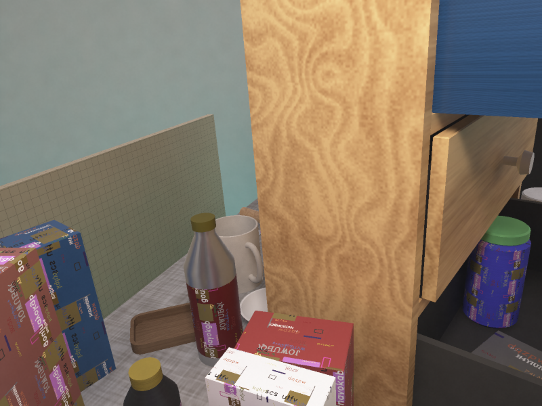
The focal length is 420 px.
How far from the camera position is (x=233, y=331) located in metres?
0.559

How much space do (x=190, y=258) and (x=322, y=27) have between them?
1.040 feet

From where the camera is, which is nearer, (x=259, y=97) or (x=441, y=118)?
(x=441, y=118)

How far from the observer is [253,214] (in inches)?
39.04

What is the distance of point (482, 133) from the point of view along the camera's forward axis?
15.29 inches

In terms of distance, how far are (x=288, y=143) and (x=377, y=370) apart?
23.3 centimetres

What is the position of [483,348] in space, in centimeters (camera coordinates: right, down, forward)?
(25.0, 17.2, 50.0)

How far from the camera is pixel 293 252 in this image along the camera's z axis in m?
0.426

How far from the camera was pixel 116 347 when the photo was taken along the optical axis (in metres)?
0.620

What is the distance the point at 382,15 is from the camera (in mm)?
294

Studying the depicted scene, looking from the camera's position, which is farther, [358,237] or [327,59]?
[358,237]

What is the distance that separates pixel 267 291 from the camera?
472mm

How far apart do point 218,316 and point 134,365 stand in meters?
0.144

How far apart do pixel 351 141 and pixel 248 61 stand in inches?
4.80

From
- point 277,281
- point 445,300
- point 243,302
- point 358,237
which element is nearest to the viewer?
point 358,237

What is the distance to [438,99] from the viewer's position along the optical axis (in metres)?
0.313

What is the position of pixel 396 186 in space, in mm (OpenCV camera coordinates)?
(98, -13, 330)
